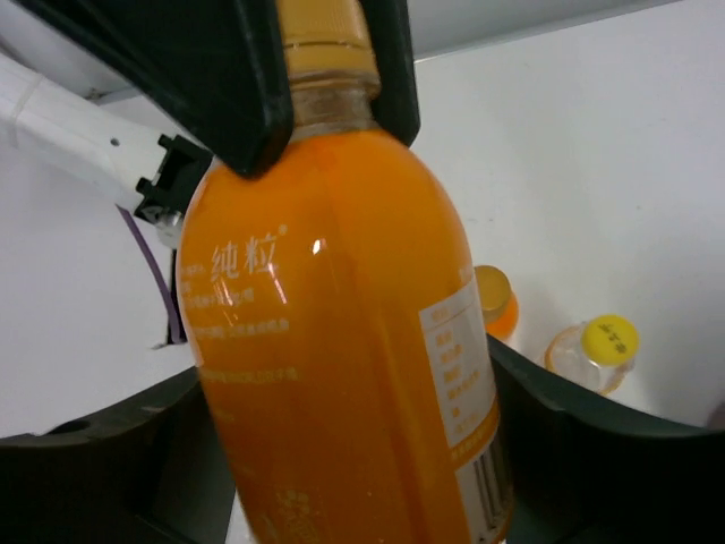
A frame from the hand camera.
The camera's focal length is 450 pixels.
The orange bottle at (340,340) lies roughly 3 inches from the fingertips.
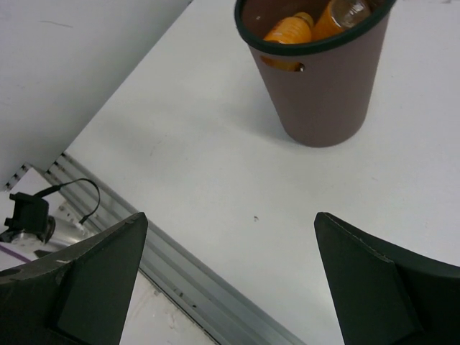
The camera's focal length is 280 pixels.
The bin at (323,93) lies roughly 11 inches from the fingertips.
